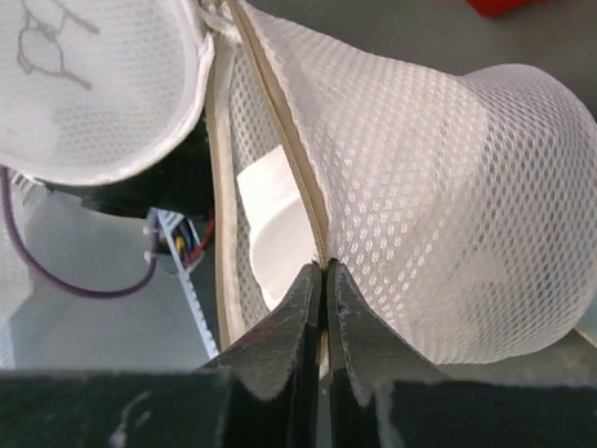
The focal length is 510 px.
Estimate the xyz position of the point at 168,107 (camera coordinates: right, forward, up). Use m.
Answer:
(-0.065, 0.258, 0.059)

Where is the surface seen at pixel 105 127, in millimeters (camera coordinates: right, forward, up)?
(-99, 264, 50)

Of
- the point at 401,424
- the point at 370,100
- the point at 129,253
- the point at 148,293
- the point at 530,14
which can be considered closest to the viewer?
the point at 401,424

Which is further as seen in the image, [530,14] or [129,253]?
[129,253]

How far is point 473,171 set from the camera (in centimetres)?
17.8

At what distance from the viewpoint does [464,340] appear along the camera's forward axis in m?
0.188

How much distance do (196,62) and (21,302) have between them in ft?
2.049

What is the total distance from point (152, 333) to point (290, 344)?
1.560ft

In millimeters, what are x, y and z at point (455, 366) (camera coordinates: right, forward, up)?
(100, 318, -90)

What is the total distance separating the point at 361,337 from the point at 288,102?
0.300 feet

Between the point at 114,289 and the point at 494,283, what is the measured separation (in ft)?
1.636

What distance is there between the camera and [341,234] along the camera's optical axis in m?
0.150

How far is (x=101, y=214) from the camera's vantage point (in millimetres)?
643

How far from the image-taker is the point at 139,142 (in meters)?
0.271

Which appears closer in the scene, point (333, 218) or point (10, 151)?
point (333, 218)

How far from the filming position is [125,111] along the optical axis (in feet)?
0.860

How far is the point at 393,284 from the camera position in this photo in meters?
0.162

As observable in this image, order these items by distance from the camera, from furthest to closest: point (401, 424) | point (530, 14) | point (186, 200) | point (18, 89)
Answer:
point (186, 200) → point (530, 14) → point (18, 89) → point (401, 424)

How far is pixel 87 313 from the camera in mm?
623

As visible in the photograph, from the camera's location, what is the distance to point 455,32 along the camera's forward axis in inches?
13.93

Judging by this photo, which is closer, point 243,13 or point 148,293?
point 243,13

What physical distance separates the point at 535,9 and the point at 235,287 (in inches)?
10.58

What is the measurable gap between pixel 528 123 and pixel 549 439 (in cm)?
18.9
